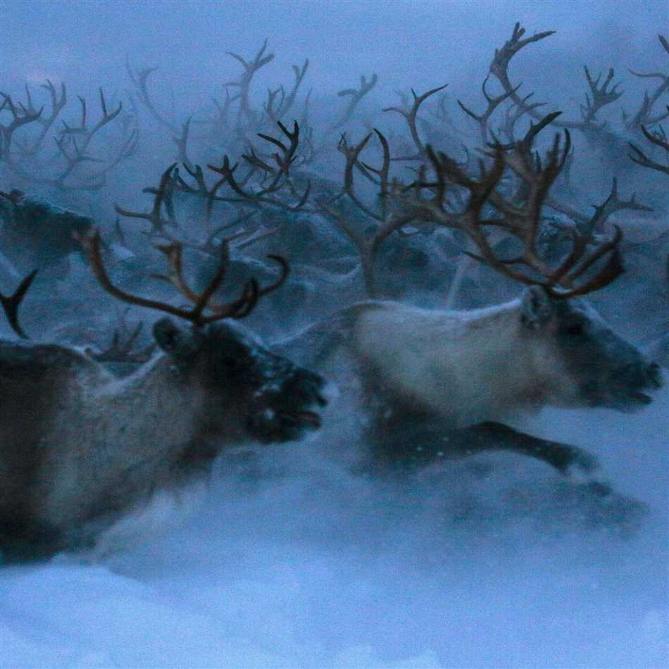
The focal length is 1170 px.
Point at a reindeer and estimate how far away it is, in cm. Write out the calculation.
Position in the image: (481, 346)
Edges: (351, 439), (619, 231)
Apparent size = √((619 − 351)² + (439 − 231)²) = 339 px
Actual size ≈ 80.0 cm
Distance = focal length × actual size ÷ apparent size = 1170 × 80.0 ÷ 339 = 276.1 cm
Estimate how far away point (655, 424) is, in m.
2.930
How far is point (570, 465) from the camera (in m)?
2.683
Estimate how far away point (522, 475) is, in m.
2.738
